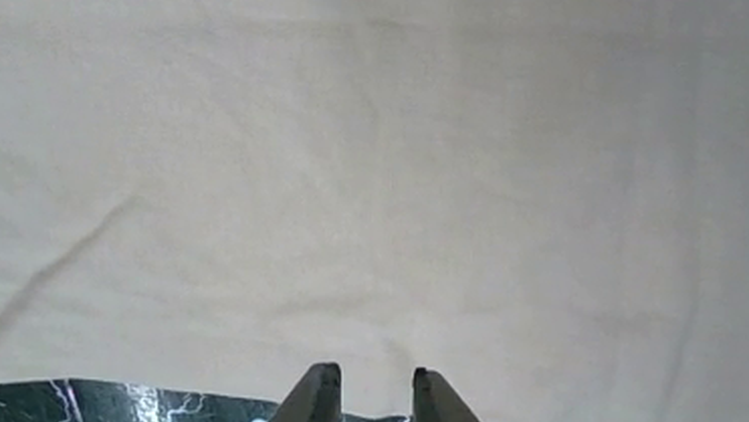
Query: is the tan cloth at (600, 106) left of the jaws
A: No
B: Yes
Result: A
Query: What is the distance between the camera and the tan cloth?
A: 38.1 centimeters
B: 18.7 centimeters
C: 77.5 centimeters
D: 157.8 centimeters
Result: B
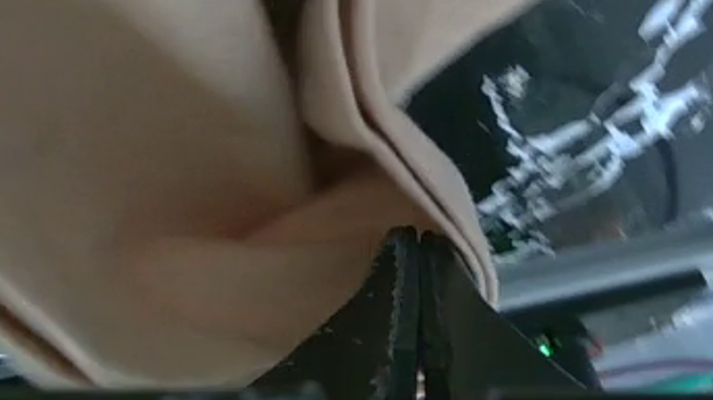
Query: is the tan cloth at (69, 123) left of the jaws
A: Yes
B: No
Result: A
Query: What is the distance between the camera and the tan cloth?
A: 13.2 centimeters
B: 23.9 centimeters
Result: A
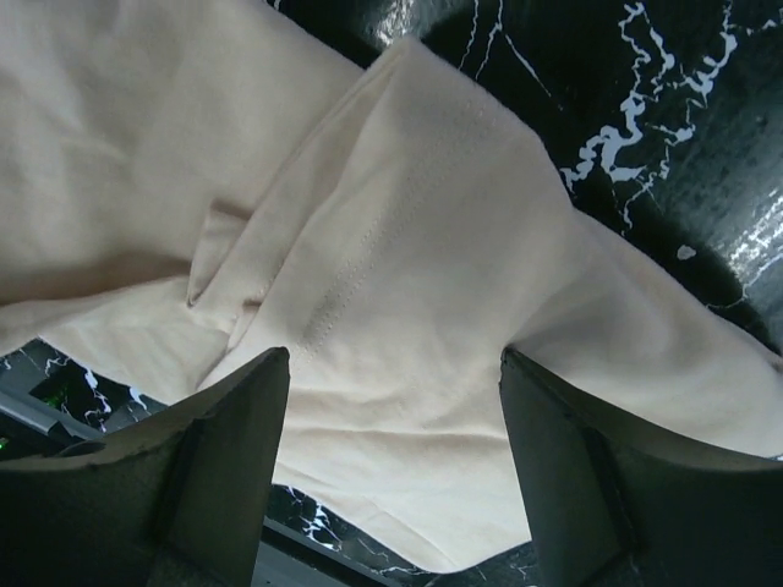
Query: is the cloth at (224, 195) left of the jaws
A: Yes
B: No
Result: A
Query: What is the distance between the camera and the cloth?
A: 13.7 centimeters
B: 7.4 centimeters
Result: A
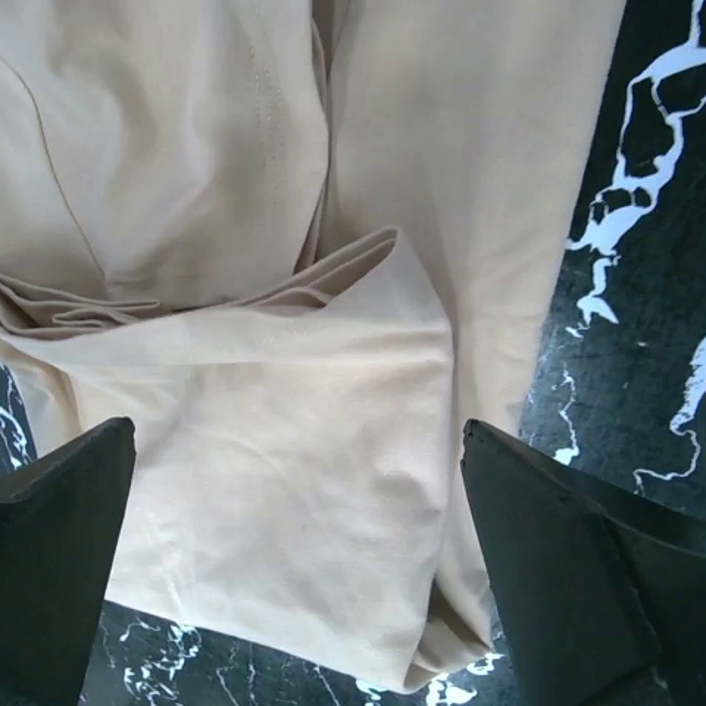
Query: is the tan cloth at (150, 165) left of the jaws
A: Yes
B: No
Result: A
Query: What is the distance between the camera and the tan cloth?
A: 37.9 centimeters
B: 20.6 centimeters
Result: B
